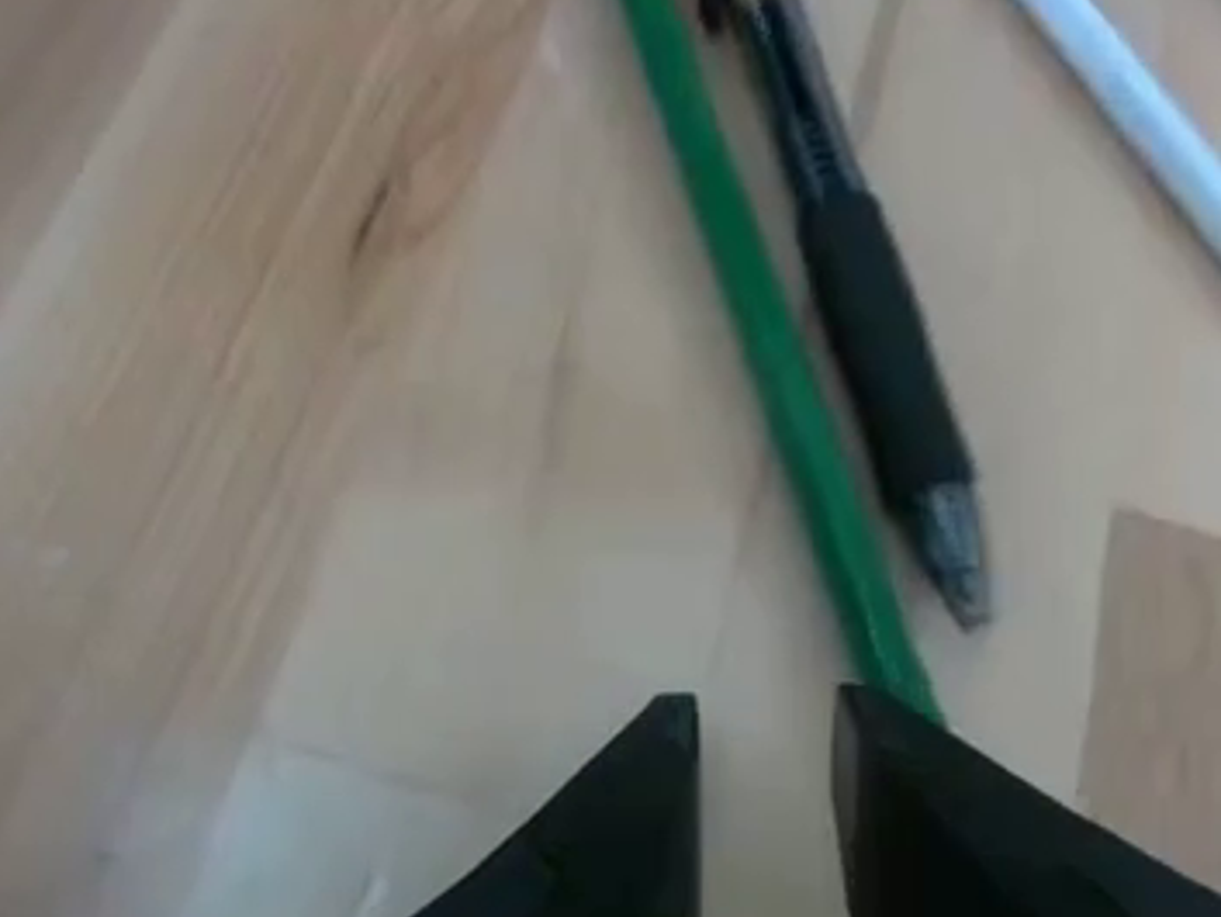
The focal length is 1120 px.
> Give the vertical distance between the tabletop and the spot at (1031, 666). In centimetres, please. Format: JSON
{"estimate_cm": 0.0}
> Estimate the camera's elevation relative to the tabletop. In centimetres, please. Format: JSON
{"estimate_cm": 11.9}
